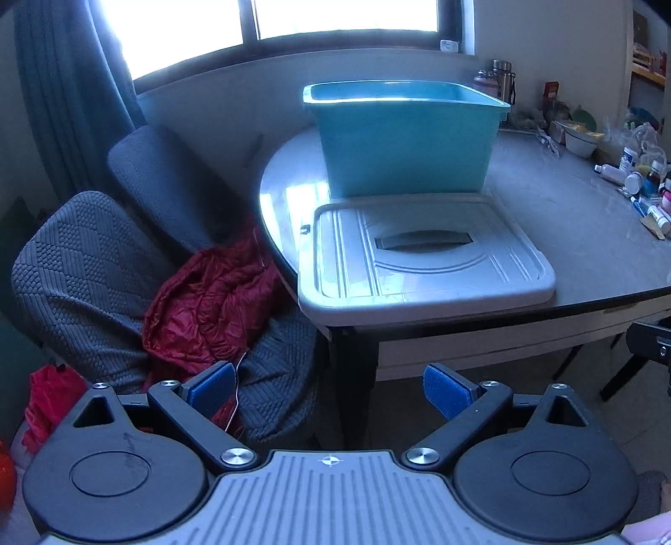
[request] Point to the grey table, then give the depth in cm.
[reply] [579, 235], 40.7 centimetres
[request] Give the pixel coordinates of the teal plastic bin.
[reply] [407, 138]
